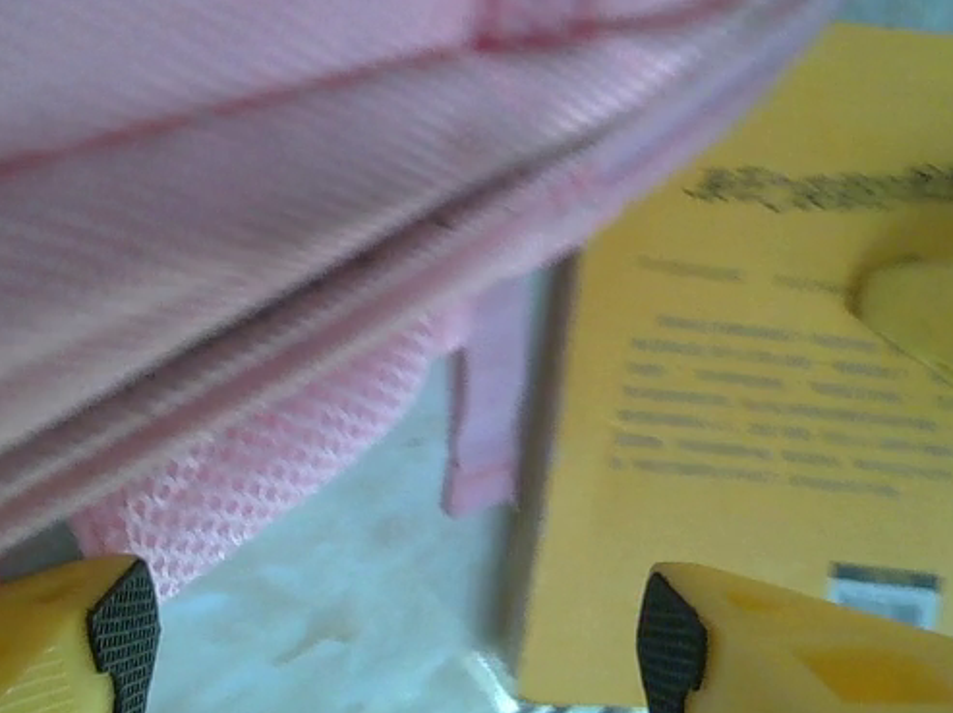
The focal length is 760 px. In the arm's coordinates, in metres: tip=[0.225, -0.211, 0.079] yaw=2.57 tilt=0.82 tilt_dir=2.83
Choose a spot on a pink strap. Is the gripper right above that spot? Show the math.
Pink strap: pixel (490, 366)
Where the gripper would land: (164, 458)
Error right in the image ≈ 0.106 m
Error up in the image ≈ -0.011 m, after correcting for the viewing angle (in raw pixels, the point is above the landing spot)
Image right, in the arm's axes = (cos(yaw), sin(yaw)) = (cos(2.57), sin(2.57)) = (-0.841, 0.541)
Image up, in the arm's axes = (-sin(yaw), cos(yaw)) = (-0.541, -0.841)
Move = error right * image right + error up * image up = 0.106 * (-0.841, 0.541) + (-0.011) * (-0.541, -0.841) = (-0.083, 0.067) m
Goal = tip + move = (0.225, -0.211) + (-0.083, 0.067) = (0.142, -0.144) m
Distance to move = sqrt((-0.083)^2 + 0.067^2) = 0.107 m
Lined up (within 0.02 m)? 0.107 >= 0.02, so no
